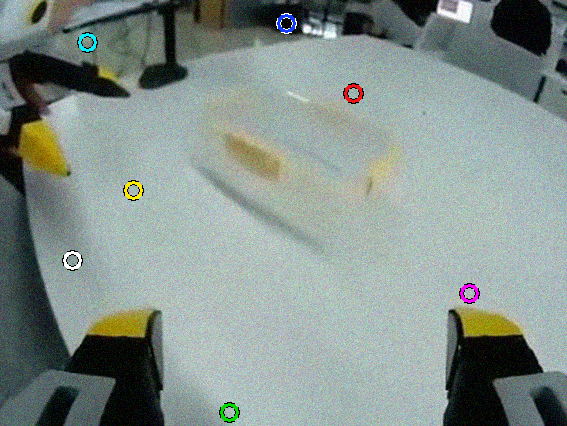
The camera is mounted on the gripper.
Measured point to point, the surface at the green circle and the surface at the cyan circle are 107.2cm apart.
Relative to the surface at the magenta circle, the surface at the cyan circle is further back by 50.5cm.
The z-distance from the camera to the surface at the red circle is 51.8cm.
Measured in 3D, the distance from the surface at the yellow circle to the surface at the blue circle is 489.0cm.
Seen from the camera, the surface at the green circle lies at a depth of 15.6cm.
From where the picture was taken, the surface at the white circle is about 21.8cm away.
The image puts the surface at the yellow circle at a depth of 28.9cm.
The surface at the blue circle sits 415.8cm from the camera.
